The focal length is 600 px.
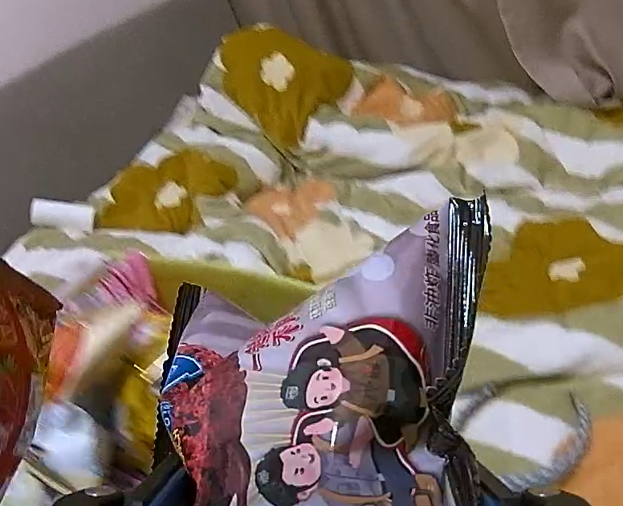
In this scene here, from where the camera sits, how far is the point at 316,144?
1.190 meters

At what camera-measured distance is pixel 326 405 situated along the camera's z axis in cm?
11.6

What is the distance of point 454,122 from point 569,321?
53.9 cm

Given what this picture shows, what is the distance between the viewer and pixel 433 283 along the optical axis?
0.125 m

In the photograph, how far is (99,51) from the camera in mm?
1362

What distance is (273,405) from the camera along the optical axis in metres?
0.120

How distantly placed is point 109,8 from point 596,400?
1.476 metres

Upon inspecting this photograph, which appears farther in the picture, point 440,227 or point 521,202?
point 521,202

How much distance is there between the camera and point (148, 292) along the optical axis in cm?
44.5

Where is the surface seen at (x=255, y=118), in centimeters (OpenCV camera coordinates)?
(-11.9, -29.1, 126.9)

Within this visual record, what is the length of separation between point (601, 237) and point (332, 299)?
2.481 ft

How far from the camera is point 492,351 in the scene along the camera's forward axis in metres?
0.667

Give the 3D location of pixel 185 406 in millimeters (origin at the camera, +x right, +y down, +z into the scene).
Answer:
(-29, 34, 131)

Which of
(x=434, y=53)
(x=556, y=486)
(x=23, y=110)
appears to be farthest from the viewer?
(x=434, y=53)

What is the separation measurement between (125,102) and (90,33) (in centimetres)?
23.4

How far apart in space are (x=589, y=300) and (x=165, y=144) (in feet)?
3.204

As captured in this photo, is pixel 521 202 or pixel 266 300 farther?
pixel 521 202

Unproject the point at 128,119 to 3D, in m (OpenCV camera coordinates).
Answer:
(-0.452, -0.339, 1.419)

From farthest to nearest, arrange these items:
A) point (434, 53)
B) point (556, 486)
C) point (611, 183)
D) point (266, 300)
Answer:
point (434, 53) → point (611, 183) → point (556, 486) → point (266, 300)

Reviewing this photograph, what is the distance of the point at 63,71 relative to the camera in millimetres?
1297

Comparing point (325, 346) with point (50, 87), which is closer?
point (325, 346)

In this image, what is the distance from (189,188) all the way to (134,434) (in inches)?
35.02

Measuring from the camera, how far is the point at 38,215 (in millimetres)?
1092
